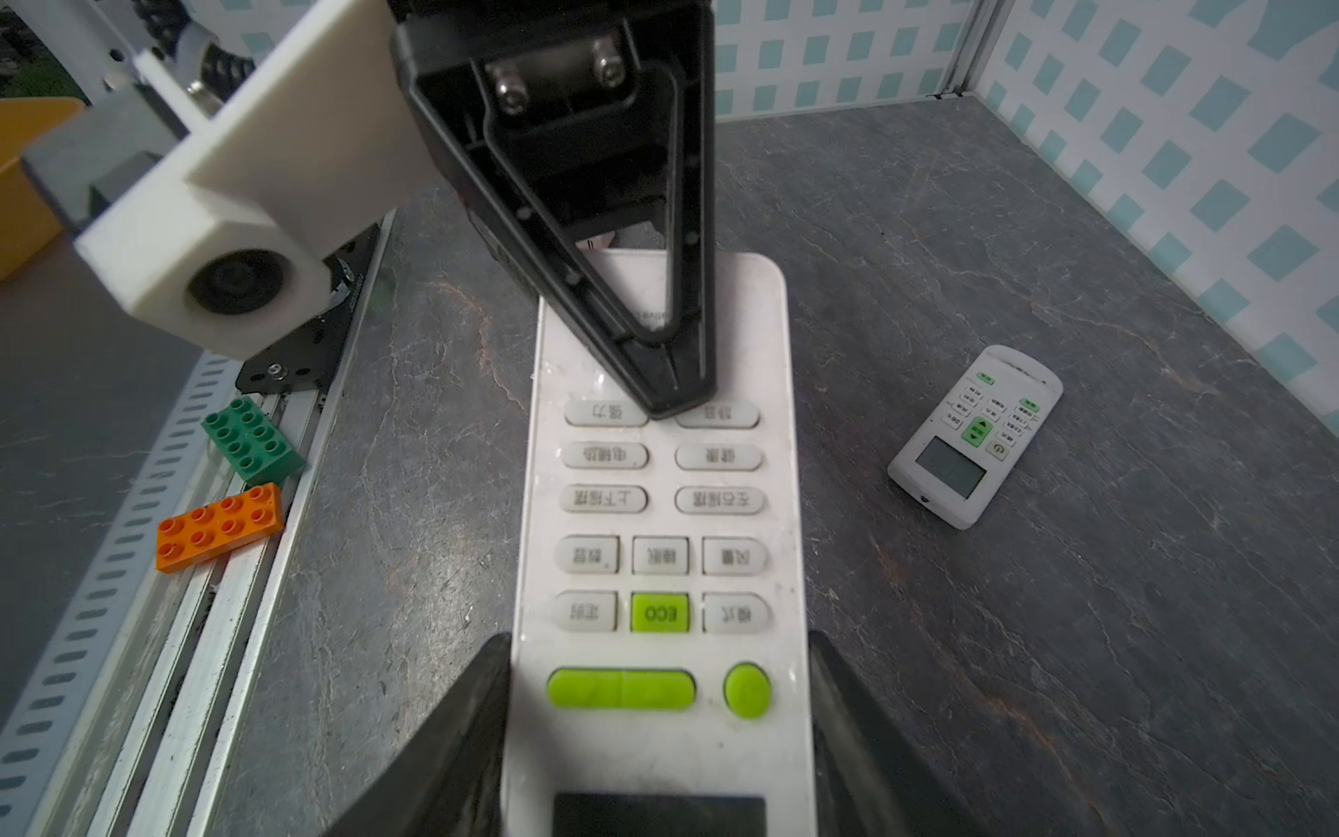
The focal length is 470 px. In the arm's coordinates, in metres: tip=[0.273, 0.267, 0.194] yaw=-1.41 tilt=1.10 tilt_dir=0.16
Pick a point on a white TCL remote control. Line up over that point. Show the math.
White TCL remote control: at (657, 716)
Spot straight below the gripper: (652, 668)
Offset right in the picture ≈ 0.001 m
Offset up in the picture ≈ -0.008 m
Picture right, in the arm's axes = (cos(yaw), sin(yaw)) = (cos(-1.41), sin(-1.41)) = (0.160, -0.987)
Picture up, in the arm's axes = (-sin(yaw), cos(yaw)) = (0.987, 0.160)
Move = offset right × picture right + offset up × picture up = 0.001 × (0.160, -0.987) + (-0.008) × (0.987, 0.160) = (-0.008, -0.002) m
Target = tip + move = (0.273, 0.267) + (-0.008, -0.002) = (0.265, 0.265) m
Length of the move = √((-0.008)² + (-0.002)²) = 0.008 m
Lined up already (within 0.02 m)? 0.008 < 0.02, so yes
